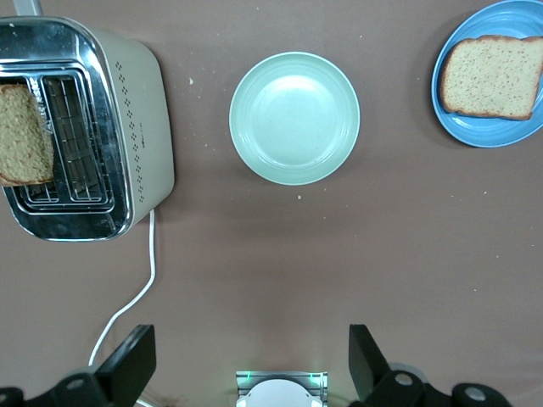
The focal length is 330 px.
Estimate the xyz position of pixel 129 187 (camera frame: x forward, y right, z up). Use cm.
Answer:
(39.3, -17.4, 2.3)

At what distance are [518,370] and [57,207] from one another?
34.73 inches

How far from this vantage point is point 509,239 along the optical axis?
57.9 centimetres

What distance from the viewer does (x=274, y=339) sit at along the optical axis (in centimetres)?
67.6

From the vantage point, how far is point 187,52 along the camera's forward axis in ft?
1.639

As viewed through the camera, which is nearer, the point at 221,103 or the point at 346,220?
the point at 221,103

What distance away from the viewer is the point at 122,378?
11.8cm

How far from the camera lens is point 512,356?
663mm

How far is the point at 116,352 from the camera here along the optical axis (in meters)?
0.124

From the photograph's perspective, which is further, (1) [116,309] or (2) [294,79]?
(1) [116,309]

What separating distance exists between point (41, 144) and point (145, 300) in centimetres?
37.9

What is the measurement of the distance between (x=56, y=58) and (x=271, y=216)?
0.372 metres

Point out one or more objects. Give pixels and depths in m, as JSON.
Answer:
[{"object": "toaster", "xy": [137, 127], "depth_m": 0.407}]

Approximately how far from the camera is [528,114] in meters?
0.486

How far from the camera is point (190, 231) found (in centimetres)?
60.1

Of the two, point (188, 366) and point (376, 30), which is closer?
point (376, 30)

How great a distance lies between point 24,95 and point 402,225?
1.871ft

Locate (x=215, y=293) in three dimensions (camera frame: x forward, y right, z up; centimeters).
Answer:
(64.4, -11.7, -17.0)
